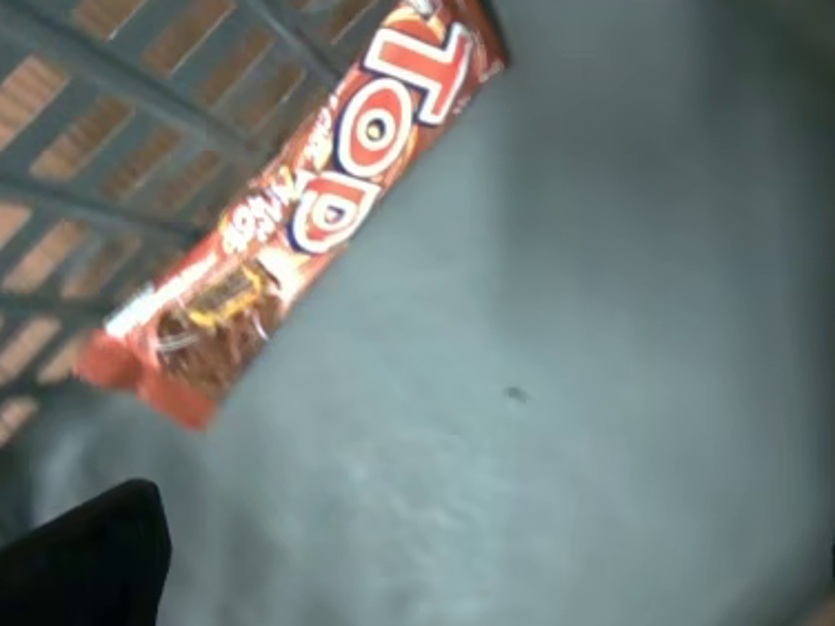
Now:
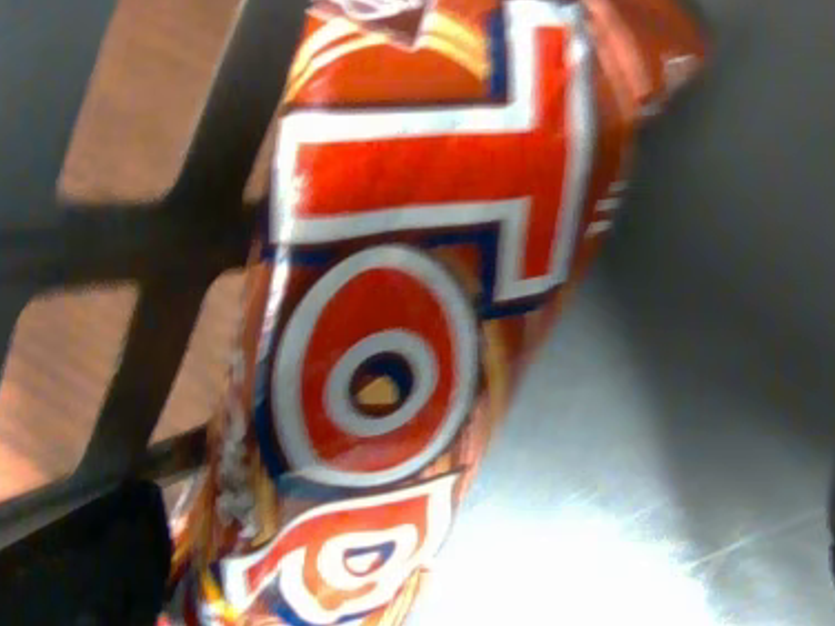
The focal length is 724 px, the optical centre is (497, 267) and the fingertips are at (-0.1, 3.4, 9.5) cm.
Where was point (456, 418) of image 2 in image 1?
[391, 157]
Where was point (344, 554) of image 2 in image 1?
[327, 207]
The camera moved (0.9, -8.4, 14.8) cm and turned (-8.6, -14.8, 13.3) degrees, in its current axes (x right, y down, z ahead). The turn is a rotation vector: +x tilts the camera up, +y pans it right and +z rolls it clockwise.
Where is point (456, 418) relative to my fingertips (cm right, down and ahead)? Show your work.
Same point in image 1: (391, 157)
Lens distortion: small
Without the rotation = (391, 157) rotated by (8.6, 14.8, -13.3) degrees = (541, 51)
Shift in y = 51 − 418 = -367 px
Pixels from centre = 51 − 267 = -216 px
Depth = (focal length × move down − pixels from centre × move ahead) / shift = (724 × (-8.4) − (-216) × 14.8) / (-367) = (-6081.6 − (-3196.8)) / (-367) = -2884.8 / (-367) = 7.9 cm
Right of the camera = (x − centre x) × depth / focal length = (456 − 497) × 7.9 / 724 = -0.4 cm
Down from the camera = (y − centre y) × depth / focal length = (418 − 267) × 7.9 / 724 = 1.6 cm
From the fingertips = (right, down, depth) − fingertips = (-0.4, 1.6, 7.9) − (-0.1, 3.4, 9.5) = (-0.3, -1.8, -1.6) cm
Is that point where the fingertips would close? no
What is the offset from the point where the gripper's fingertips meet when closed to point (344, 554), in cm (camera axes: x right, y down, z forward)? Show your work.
Same point in image 1: (327, 207)
Lens distortion: small
Without the rotation = (327, 207) rotated by (8.6, 14.8, -13.3) degrees = (493, 118)
Shift in y = 118 − 554 = -436 px
Pixels from centre = 118 − 267 = -149 px
Depth = (focal length × move down − pixels from centre × move ahead) / shift = (724 × (-8.4) − (-149) × 14.8) / (-436) = (-6081.6 − (-2205.2)) / (-436) = -3876.4 / (-436) = 8.9 cm
Right of the camera = (x − centre x) × depth / focal length = (344 − 497) × 8.9 / 724 = -1.9 cm
Down from the camera = (y − centre y) × depth / focal length = (554 − 267) × 8.9 / 724 = 3.5 cm
From the fingertips = (right, down, depth) − fingertips = (-1.9, 3.5, 8.9) − (-0.1, 3.4, 9.5) = (-1.8, 0.1, -0.6) cm
Is that point where the fingertips would close? yes
